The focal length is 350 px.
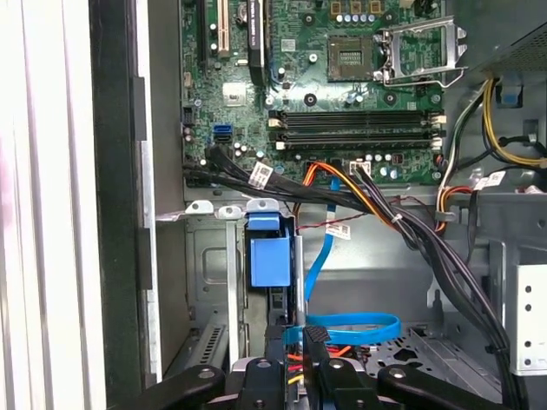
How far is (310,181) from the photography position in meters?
0.288

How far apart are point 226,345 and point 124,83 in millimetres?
216

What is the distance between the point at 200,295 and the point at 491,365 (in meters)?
0.257

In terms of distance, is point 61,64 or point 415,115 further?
point 61,64

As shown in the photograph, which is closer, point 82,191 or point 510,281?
point 510,281

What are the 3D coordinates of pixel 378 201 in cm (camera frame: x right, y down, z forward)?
(8.3, -0.2, 27.4)

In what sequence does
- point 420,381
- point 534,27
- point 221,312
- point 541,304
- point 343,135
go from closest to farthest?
point 420,381, point 541,304, point 534,27, point 343,135, point 221,312

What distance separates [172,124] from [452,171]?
10.14 inches

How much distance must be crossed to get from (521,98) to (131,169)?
14.41 inches

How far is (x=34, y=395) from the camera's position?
0.349 metres

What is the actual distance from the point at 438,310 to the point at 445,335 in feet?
0.084

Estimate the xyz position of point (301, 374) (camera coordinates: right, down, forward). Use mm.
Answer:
(16, 97, 194)

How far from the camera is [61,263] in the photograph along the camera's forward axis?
34.7cm

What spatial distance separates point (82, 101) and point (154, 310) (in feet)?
0.869

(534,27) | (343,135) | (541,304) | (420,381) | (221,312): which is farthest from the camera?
(221,312)

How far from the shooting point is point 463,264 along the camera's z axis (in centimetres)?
24.9

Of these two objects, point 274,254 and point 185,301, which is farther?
point 185,301

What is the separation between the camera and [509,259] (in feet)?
0.781

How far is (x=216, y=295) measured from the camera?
34.0 cm

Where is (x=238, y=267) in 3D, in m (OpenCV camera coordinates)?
(-0.020, 0.035, 0.193)

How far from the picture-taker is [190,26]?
1.060ft

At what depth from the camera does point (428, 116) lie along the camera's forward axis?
0.313 meters

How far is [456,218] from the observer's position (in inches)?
11.56
